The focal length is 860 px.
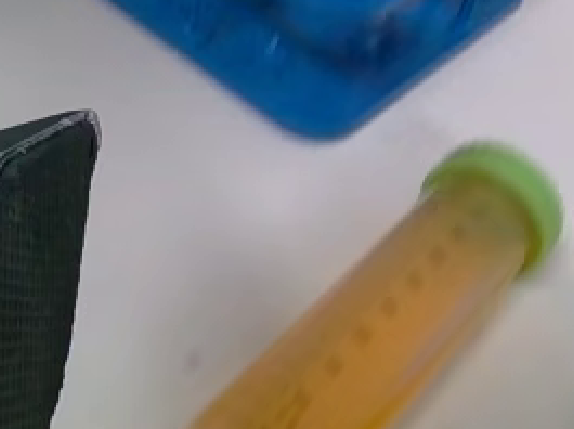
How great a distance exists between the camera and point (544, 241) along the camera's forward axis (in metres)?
0.21

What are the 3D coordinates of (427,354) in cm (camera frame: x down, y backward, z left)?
(2.8, -17.8, -2.9)

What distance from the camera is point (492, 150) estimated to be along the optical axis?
0.693 ft

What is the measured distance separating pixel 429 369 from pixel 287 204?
6.4cm

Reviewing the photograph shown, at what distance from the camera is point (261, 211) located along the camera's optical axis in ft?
0.72

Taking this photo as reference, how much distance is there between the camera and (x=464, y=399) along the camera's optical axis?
0.637ft

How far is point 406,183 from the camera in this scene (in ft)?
0.78

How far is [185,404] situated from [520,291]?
3.51 inches

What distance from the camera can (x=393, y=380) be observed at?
0.562ft

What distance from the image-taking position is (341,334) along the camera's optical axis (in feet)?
0.58

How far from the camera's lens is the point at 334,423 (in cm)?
16.3

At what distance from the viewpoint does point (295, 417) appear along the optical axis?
0.533 ft

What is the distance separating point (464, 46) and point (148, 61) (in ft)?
0.35

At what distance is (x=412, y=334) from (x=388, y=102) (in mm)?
97

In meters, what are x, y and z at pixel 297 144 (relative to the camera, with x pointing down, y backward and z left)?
(-0.020, -0.241, -0.003)

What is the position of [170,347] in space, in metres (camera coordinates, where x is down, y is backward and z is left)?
(0.028, -0.189, 0.025)
